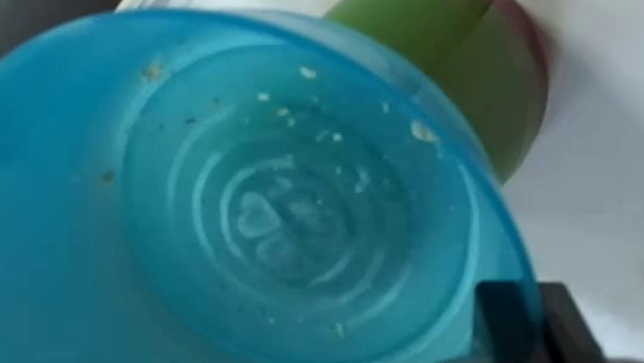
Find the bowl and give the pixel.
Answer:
(284, 206)

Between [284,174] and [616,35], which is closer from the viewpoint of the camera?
[284,174]

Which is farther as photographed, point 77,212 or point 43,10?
point 43,10

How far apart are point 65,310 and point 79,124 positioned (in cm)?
4.1

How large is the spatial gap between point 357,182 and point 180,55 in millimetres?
45

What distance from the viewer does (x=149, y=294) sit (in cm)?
20.4

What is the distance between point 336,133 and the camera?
0.611 ft

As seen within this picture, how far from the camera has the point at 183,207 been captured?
197mm

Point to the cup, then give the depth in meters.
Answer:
(469,51), 0.256 meters

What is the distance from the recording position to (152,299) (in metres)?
0.204

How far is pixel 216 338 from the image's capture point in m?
0.209

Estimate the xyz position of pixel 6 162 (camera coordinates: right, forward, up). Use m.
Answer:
(-0.060, 0.175, 0.003)

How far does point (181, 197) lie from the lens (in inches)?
7.71

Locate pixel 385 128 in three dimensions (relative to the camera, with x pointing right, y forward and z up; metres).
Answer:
(0.013, 0.185, 0.011)

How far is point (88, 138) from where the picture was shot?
183 millimetres

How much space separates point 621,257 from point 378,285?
13.4 centimetres

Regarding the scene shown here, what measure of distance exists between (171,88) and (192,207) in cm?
2.8

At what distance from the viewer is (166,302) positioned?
0.674ft

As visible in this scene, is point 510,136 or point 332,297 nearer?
point 332,297
